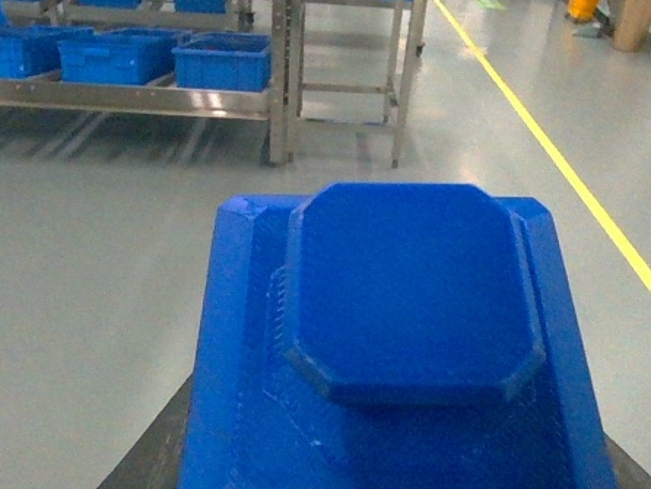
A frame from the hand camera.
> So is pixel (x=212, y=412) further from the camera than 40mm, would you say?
yep
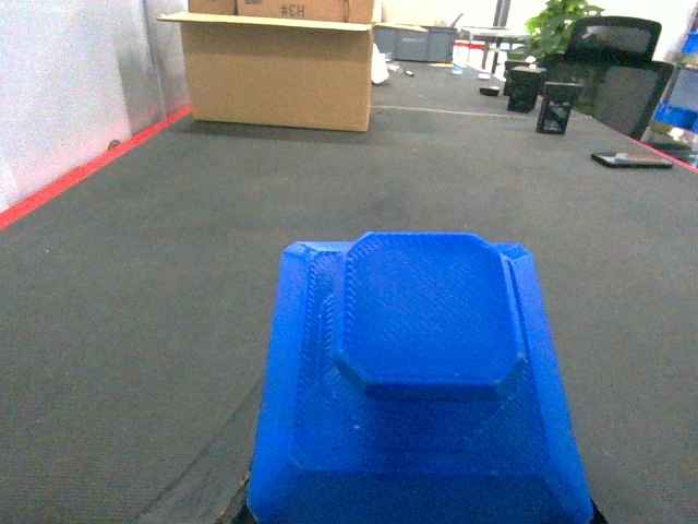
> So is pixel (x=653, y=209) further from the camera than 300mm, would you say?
yep
